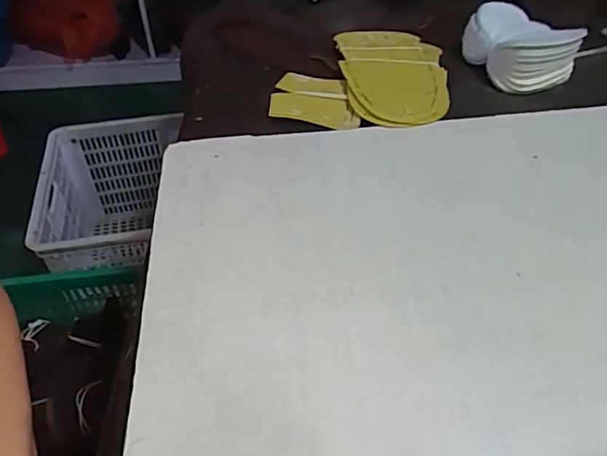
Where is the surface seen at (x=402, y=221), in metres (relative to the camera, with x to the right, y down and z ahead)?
(0.070, -0.004, 0.361)

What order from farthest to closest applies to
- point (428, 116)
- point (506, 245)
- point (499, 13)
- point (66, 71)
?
1. point (66, 71)
2. point (499, 13)
3. point (428, 116)
4. point (506, 245)

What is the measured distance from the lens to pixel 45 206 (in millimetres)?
1058

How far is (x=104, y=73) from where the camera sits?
2.107 metres

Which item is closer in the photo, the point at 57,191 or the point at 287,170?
the point at 287,170

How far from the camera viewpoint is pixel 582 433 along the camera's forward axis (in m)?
0.256

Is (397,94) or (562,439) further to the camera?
(397,94)

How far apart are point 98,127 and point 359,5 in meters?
0.877

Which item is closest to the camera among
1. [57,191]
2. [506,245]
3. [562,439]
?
[562,439]

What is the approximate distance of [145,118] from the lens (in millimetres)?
1309

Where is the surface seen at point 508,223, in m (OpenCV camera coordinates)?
(0.145, -0.003, 0.361)

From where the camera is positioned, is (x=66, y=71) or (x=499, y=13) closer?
(x=499, y=13)

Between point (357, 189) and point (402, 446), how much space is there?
0.191 metres

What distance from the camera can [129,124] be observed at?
131.2 cm

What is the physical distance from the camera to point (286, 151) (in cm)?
42.8

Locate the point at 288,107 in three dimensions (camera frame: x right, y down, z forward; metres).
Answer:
(-0.014, -0.110, 0.466)

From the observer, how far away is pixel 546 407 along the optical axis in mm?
266

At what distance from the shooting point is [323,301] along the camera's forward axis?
0.310m

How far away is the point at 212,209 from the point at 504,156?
0.796 feet

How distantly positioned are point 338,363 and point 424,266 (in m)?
0.096

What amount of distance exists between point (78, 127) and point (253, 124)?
1019mm

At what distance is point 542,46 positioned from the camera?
0.482m

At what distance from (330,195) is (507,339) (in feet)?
0.520
